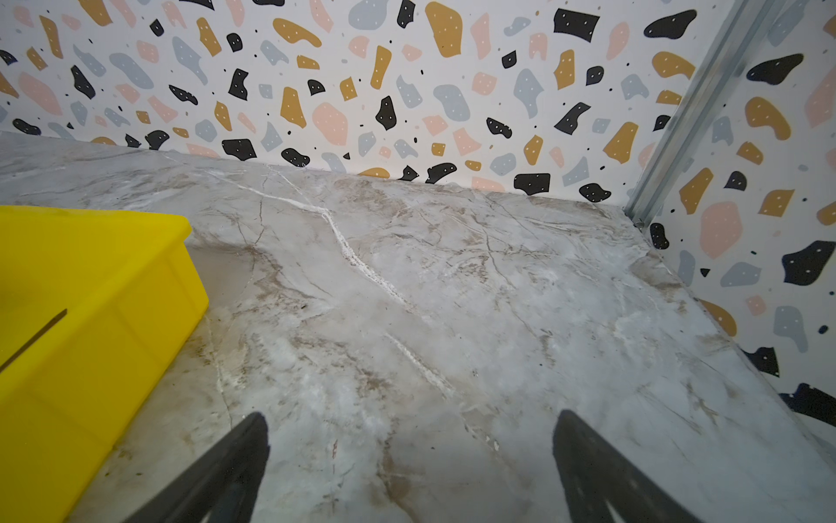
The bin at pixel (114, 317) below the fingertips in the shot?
no
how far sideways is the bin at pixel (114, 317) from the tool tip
left 6.4 inches
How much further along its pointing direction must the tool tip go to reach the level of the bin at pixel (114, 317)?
2.6 inches
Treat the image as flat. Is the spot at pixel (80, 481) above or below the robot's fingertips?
below
